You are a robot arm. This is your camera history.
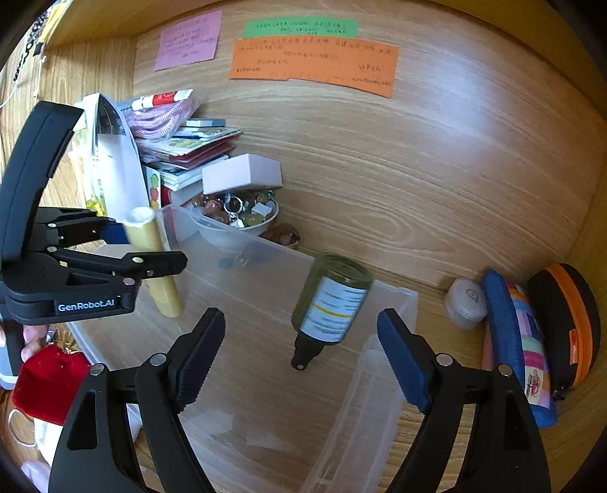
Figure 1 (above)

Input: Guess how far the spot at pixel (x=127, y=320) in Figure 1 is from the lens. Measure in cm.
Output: Roughly 18.4 cm.
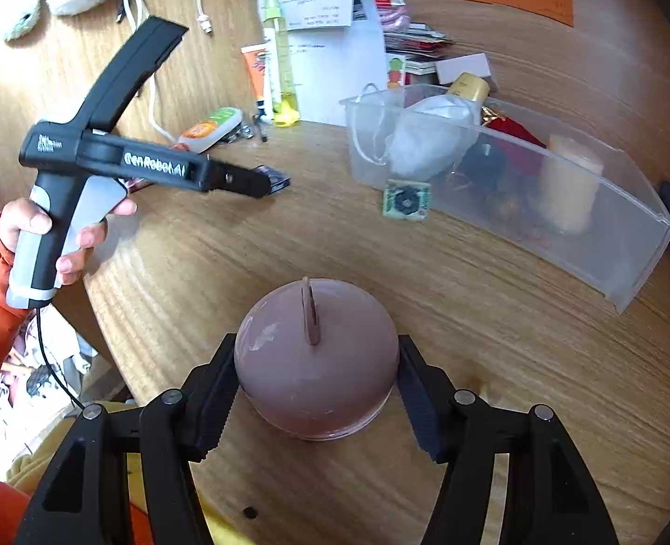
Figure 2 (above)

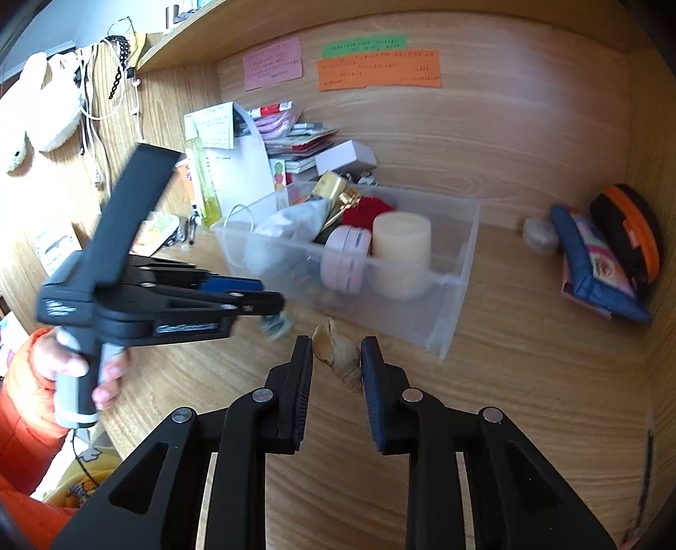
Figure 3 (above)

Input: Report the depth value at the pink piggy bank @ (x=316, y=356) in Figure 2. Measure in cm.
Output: Looks like 8.4 cm.
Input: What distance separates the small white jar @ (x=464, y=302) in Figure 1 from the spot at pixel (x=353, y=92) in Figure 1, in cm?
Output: I'd say 27.4 cm.
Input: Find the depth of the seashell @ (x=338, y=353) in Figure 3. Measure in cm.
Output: I'd say 11.6 cm.
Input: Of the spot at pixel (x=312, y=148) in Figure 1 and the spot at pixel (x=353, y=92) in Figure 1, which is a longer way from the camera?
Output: The spot at pixel (x=312, y=148) in Figure 1, it's more distant.
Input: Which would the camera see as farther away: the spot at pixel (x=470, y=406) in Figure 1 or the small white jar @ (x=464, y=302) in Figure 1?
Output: the small white jar @ (x=464, y=302) in Figure 1
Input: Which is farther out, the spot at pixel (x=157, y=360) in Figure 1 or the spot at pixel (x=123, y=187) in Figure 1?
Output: The farther one is the spot at pixel (x=123, y=187) in Figure 1.
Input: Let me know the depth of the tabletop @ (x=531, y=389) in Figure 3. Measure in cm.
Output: I'd say 15.0 cm.
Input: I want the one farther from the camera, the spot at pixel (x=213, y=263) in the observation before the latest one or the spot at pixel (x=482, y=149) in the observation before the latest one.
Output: That would be the spot at pixel (x=213, y=263) in the observation before the latest one.
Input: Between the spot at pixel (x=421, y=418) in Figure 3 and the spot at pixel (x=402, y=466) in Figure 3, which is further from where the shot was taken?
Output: The spot at pixel (x=402, y=466) in Figure 3 is the farther one.
